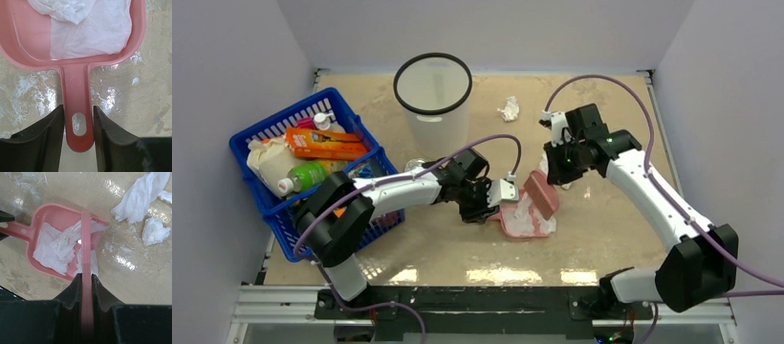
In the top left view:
The distance from the fingertips to the pink dustpan located at (22, 37) is 0.097 meters.
